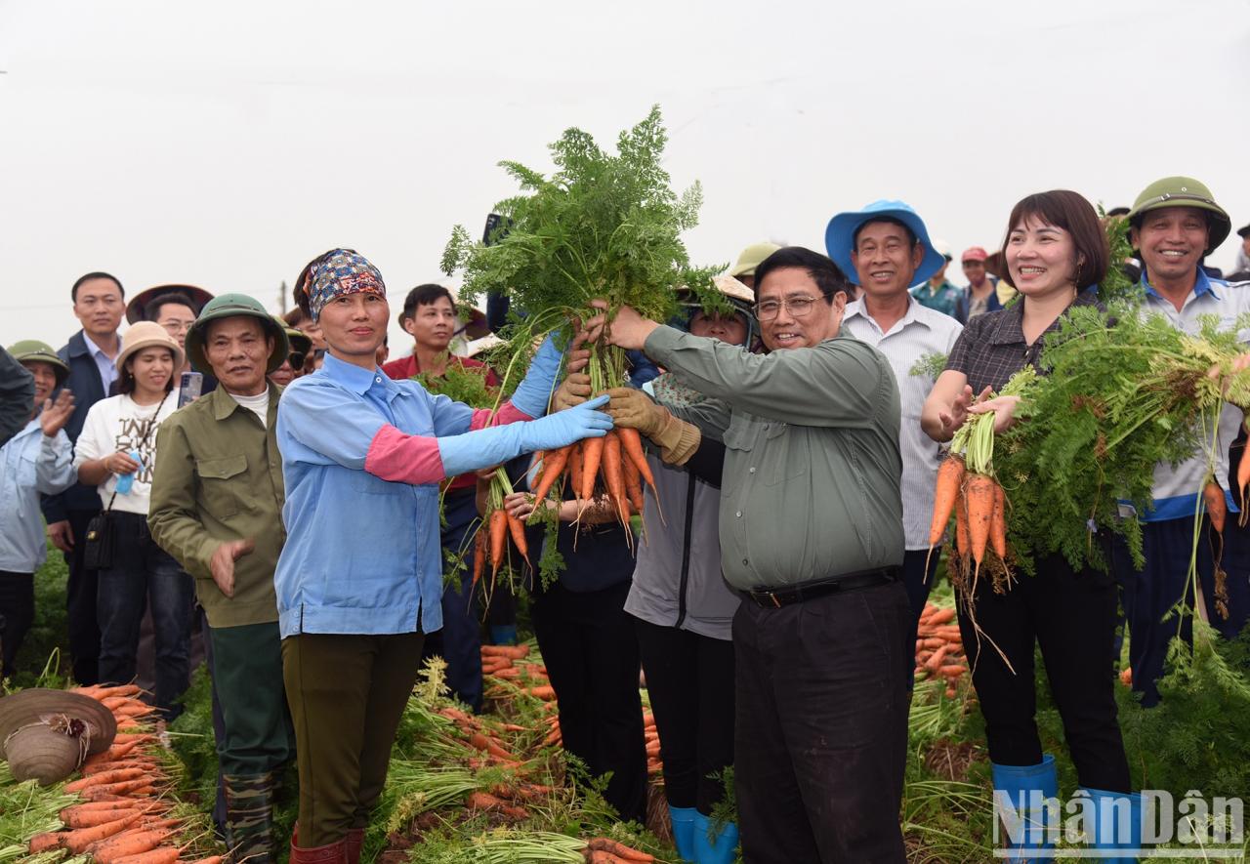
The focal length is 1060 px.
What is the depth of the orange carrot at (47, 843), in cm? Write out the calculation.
Endpoints: (28, 844), (66, 839)
Actual size ~ 13.3 cm
Apparent size = sqrt((66 - 28)**2 + (844 - 839)**2) = 38 px
Depth = focal length * actual size / apparent size = 1060 * 13.3 / 38 = 371.0 cm
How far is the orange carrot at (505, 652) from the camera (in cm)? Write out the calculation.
Endpoints: (481, 653), (530, 651)
Actual size ~ 29.1 cm
Apparent size = sqrt((530 - 481)**2 + (653 - 651)**2) = 49 px
Depth = focal length * actual size / apparent size = 1060 * 29.1 / 49 = 629.5 cm
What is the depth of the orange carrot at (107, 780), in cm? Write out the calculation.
Endpoints: (65, 788), (146, 770)
Actual size ~ 34.5 cm
Apparent size = sqrt((146 - 65)**2 + (788 - 770)**2) = 83 px
Depth = focal length * actual size / apparent size = 1060 * 34.5 / 83 = 440.6 cm
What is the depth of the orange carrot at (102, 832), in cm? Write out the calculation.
Endpoints: (64, 843), (138, 820)
Actual size ~ 28.3 cm
Apparent size = sqrt((138 - 64)**2 + (843 - 820)**2) = 77 px
Depth = focal length * actual size / apparent size = 1060 * 28.3 / 77 = 389.6 cm
